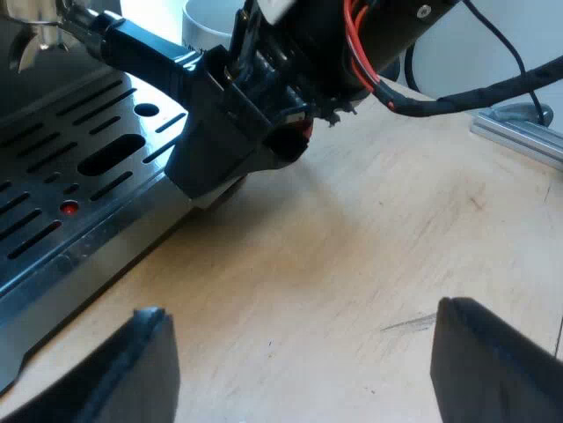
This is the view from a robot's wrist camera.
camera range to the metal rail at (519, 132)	57.2 centimeters.
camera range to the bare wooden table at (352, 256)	42.5 centimeters.
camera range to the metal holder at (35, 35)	29.6 centimeters.
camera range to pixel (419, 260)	43.6 centimeters.
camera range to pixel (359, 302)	39.3 centimeters.
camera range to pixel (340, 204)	46.6 centimeters.
